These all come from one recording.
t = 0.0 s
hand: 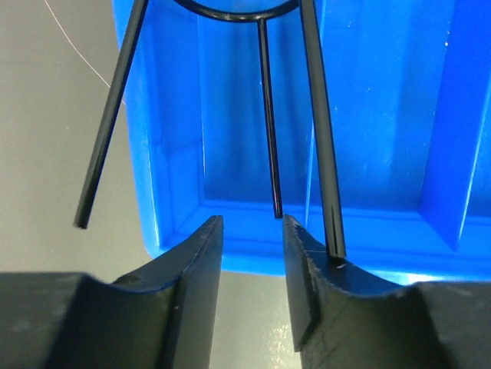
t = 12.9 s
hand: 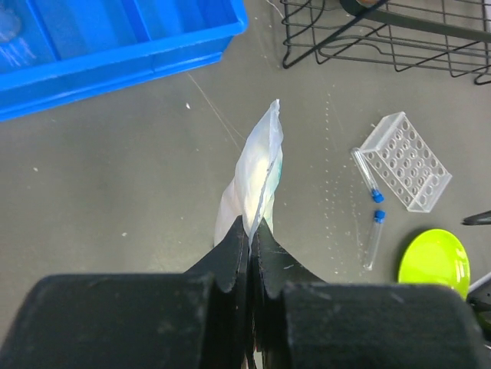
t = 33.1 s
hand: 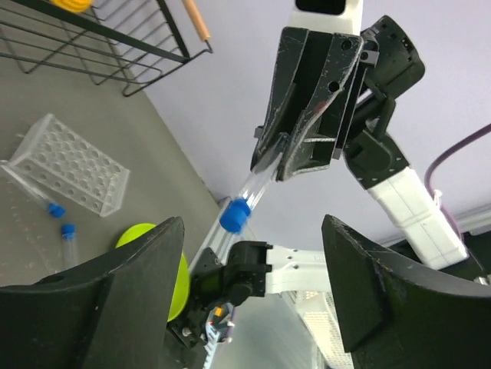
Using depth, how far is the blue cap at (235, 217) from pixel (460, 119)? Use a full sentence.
The estimated distance from pixel (460, 119) to the blue cap at (235, 217) is 0.667 m.
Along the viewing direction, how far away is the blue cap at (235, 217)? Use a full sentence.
The depth of the blue cap at (235, 217) is 0.148 m.
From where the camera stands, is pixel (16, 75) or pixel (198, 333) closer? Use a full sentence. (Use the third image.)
Between pixel (16, 75) and pixel (198, 333), the one that comes first in depth is pixel (16, 75).
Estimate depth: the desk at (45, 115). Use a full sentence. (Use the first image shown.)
From the lens, the desk at (45, 115) is about 0.256 m away.
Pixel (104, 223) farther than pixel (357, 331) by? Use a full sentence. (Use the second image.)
Depth-wise, pixel (104, 223) exceeds pixel (357, 331) by 0.285 m.
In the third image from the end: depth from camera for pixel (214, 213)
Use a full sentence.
The picture puts pixel (214, 213) at a depth of 0.222 m.
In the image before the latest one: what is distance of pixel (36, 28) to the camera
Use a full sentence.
The picture puts pixel (36, 28) at a depth of 0.292 m.
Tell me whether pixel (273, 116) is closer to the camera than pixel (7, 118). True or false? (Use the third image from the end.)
true
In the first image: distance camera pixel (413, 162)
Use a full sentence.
The estimated depth of pixel (413, 162) from the camera is 0.206 m.
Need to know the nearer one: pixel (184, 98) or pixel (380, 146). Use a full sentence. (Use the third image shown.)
Between pixel (184, 98) and pixel (380, 146), the one closer to the camera is pixel (380, 146).
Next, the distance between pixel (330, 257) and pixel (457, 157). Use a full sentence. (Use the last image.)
Between pixel (330, 257) and pixel (457, 157), the distance is 0.680 m.
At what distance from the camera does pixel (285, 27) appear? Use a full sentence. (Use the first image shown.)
The camera is separated from pixel (285, 27) by 0.195 m.
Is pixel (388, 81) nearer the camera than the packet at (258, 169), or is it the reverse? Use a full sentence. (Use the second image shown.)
Comparing pixel (388, 81) with the packet at (258, 169), the nearer to the camera is the packet at (258, 169).
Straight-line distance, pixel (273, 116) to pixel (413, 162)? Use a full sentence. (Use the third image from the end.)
A straight line from pixel (273, 116) to pixel (413, 162) would be 0.102 m long.
